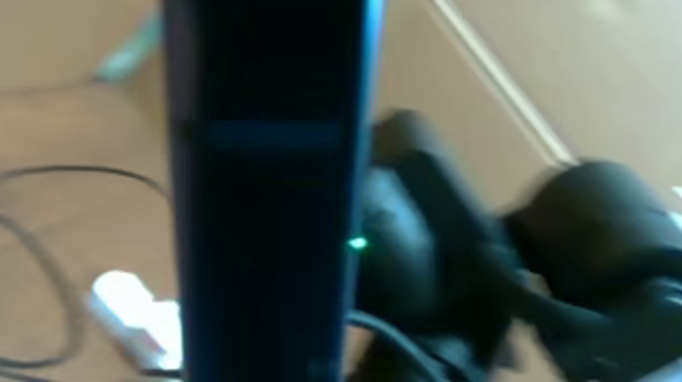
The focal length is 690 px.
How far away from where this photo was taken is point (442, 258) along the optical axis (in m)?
0.265

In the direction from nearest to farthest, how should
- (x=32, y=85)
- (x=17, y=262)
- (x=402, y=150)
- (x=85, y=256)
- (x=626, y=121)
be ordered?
(x=402, y=150) → (x=17, y=262) → (x=85, y=256) → (x=32, y=85) → (x=626, y=121)

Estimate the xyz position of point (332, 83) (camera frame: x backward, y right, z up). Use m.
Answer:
(-0.041, -0.001, 0.006)

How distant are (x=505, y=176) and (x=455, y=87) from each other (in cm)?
14.3

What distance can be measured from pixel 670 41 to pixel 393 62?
34.8cm

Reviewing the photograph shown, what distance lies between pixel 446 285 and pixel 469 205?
0.034 metres

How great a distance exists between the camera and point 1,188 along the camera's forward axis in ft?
2.197

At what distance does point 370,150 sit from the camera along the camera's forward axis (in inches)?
10.25

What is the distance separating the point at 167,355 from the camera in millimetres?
661

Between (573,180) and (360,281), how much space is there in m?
0.101

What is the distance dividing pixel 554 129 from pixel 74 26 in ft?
2.093

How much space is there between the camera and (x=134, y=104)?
104.4 cm

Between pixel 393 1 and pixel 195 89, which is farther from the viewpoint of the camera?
pixel 393 1

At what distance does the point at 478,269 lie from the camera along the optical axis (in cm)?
26.6

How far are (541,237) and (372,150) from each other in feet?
0.251

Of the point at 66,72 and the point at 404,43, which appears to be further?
the point at 404,43

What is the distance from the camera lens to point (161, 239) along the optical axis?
0.862 m

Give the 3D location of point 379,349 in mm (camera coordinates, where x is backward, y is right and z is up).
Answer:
(-265, 14, -61)

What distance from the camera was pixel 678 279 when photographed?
0.257m

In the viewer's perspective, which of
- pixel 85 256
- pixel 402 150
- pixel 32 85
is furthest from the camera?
pixel 32 85

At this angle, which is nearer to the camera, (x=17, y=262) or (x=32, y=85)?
(x=17, y=262)

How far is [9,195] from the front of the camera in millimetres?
672

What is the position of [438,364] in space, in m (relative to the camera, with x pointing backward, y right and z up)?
(-0.261, 0.036, -0.065)
